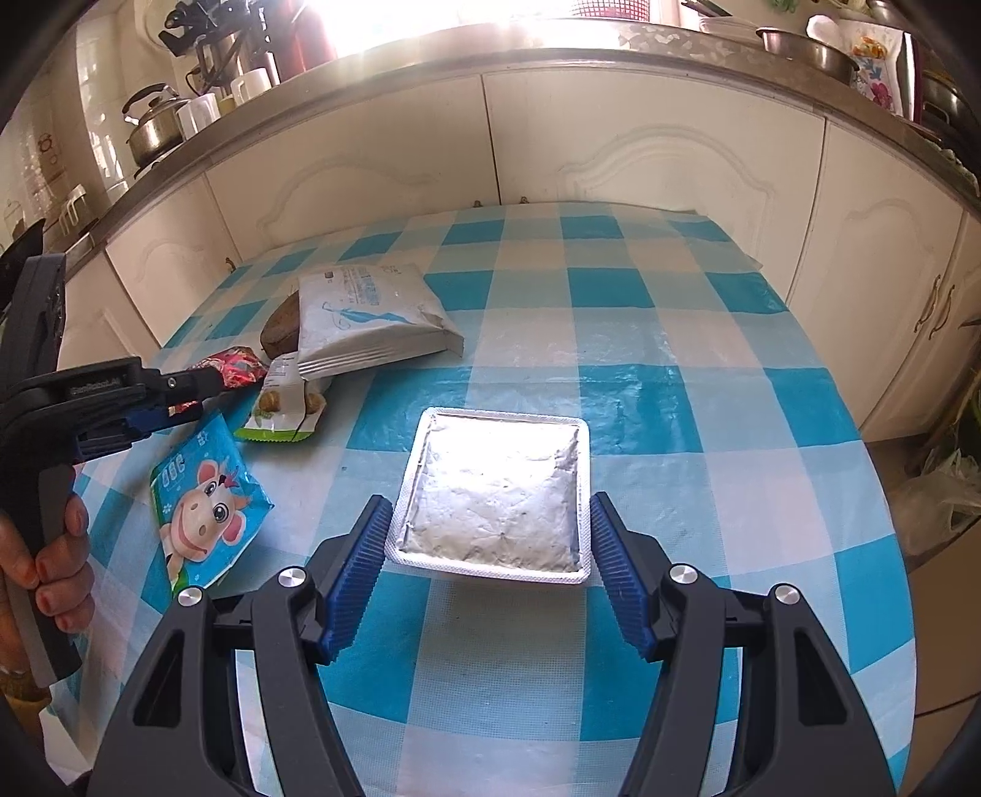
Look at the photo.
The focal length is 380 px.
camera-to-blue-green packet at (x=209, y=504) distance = 14.1 centimeters
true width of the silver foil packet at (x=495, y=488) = 6.1 centimeters
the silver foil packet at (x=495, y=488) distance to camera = 12.1 centimeters
